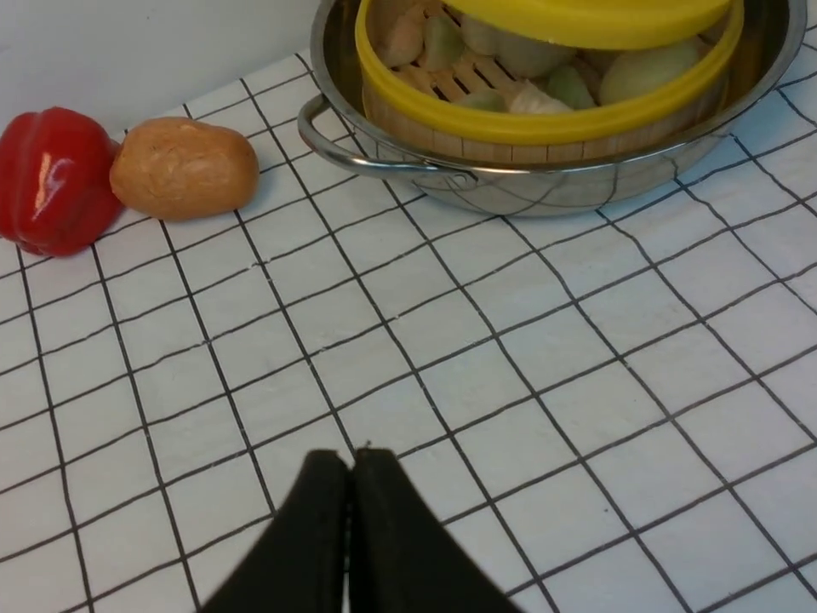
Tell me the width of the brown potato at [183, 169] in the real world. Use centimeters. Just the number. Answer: 8.6
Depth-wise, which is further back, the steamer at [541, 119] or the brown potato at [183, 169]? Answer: brown potato
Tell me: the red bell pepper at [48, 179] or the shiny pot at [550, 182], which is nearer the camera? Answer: shiny pot
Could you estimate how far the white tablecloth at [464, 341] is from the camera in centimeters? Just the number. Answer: 41.0
